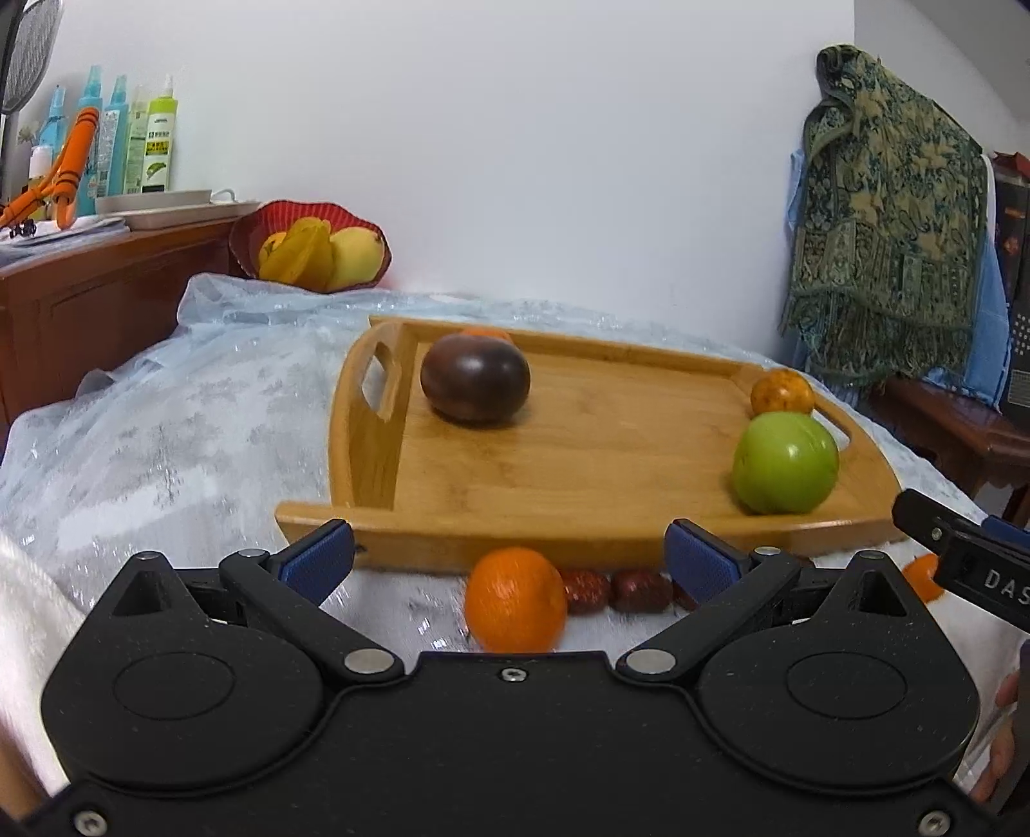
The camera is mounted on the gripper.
- Looking at this photo, what's the depth of the orange? Use cm. Digits only.
= 14.5
- how far between the dark purple fruit near (x=476, y=378) and the green apple near (x=784, y=463)
Use cm. Digits only.
= 16.4
- Does the dark purple fruit fit in 3cm of space side to side? Yes or no?
= No.
- Find the distance between the wooden tray near (x=579, y=445) and the orange near (x=517, y=599). Use cm. Digits only.
= 13.8
